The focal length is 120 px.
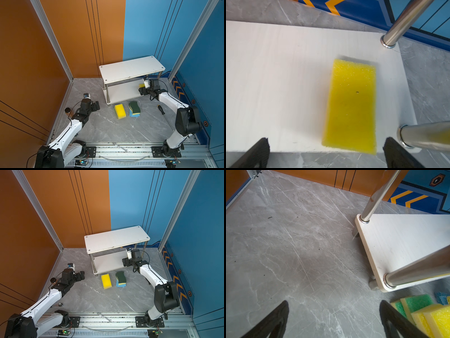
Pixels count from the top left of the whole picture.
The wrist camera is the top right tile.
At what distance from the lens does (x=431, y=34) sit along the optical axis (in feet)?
1.141

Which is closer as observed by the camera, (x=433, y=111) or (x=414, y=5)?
(x=414, y=5)

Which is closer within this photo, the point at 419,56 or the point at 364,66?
the point at 364,66

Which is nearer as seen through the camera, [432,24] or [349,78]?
[349,78]

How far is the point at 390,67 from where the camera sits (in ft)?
0.742

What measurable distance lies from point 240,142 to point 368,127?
165 millimetres

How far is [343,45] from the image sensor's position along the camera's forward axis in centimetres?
22.5

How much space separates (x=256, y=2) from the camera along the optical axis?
0.305m

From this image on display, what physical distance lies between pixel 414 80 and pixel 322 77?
0.756 ft

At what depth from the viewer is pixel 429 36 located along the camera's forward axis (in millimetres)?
353

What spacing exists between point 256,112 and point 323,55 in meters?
0.131

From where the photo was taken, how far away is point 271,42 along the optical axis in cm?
20.4

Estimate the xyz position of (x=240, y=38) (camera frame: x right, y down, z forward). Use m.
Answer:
(-0.171, -0.075, 0.196)

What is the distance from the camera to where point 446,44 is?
36.3cm

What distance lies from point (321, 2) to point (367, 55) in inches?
9.17

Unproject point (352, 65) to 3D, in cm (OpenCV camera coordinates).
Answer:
(2.2, -2.8, 18.9)

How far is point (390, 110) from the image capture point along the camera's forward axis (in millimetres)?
201
